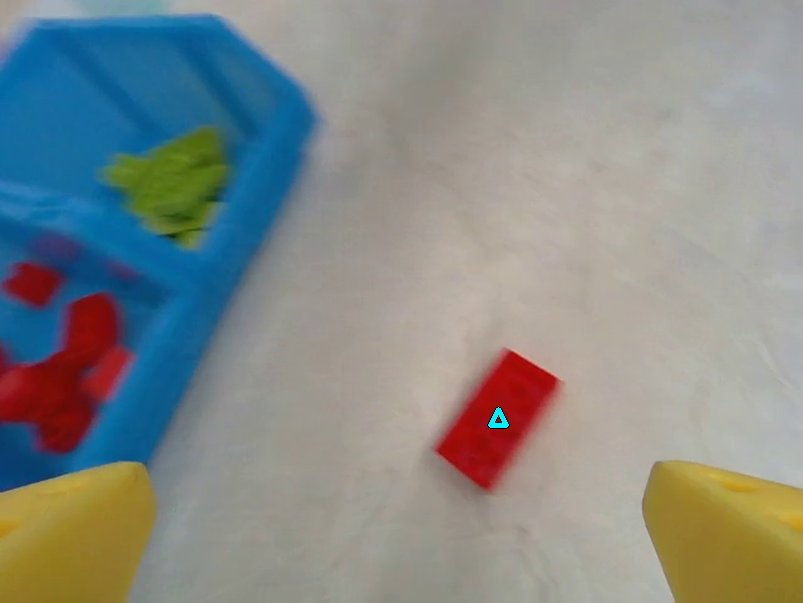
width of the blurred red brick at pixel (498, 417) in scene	32 mm.
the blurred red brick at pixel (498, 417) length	64 mm.
